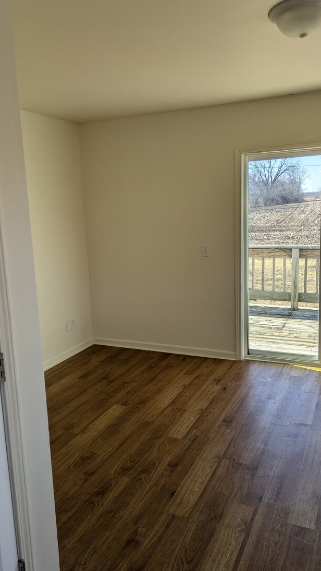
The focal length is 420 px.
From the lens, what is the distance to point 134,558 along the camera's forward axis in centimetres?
186

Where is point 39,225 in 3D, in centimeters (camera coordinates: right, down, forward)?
(-119, -59, 410)

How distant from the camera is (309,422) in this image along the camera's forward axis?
9.87 ft

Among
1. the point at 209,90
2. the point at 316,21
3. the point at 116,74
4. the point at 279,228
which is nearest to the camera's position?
the point at 316,21

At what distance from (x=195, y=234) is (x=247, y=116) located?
47.9 inches

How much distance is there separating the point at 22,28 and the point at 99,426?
2.55 m

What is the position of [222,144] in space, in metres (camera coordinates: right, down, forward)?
(0.60, -1.37, 4.03)

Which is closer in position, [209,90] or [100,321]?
[209,90]

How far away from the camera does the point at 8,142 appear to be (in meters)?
1.39

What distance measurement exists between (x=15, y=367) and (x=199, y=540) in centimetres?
126

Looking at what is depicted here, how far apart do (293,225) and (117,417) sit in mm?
2403

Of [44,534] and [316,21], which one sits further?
[316,21]

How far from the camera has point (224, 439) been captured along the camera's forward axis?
2818 millimetres

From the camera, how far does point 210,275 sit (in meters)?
4.29

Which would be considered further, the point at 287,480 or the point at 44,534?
the point at 287,480

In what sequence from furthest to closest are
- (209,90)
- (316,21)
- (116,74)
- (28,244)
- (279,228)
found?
(279,228) → (209,90) → (116,74) → (316,21) → (28,244)

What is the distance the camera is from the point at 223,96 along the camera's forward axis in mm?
3635

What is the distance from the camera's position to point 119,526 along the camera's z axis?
2063mm

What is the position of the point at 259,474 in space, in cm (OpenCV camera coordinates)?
(58, 111, 243)

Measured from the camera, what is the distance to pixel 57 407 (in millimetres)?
3405

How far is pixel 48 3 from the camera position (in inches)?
75.1

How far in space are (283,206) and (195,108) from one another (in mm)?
1292

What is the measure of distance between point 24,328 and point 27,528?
731 millimetres
